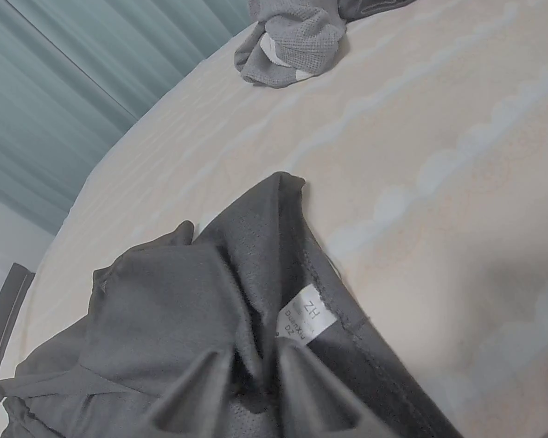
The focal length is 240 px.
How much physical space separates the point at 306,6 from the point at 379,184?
217mm

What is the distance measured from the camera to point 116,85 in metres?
1.135

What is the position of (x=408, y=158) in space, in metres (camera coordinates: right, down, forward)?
(0.070, -0.031, 0.115)

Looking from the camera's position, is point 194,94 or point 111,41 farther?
point 111,41

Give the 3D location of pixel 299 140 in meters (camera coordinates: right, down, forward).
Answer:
(0.019, -0.057, 0.172)

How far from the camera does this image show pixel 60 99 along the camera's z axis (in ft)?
3.508

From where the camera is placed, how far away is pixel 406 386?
74 mm

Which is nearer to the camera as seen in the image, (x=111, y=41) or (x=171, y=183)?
(x=171, y=183)

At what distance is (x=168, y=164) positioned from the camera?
1.030ft

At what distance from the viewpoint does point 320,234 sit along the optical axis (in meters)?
0.126

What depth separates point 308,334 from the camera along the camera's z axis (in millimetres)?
94

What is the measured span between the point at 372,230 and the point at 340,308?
3.8 cm

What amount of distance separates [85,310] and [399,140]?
0.351 m

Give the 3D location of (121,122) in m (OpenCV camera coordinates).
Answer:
(-0.962, -0.627, 1.289)

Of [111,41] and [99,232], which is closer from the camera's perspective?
[99,232]

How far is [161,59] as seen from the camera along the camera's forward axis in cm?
110.6

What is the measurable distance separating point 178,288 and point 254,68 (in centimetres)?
25.1

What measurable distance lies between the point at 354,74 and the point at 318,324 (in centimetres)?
19.7

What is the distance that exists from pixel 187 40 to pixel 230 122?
1.246 m

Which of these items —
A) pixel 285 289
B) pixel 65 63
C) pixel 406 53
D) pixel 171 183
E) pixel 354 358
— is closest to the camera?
pixel 354 358

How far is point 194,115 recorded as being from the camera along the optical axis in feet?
1.282

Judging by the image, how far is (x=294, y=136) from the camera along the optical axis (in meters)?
0.180

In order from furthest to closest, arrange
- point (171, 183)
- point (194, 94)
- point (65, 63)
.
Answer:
1. point (65, 63)
2. point (194, 94)
3. point (171, 183)
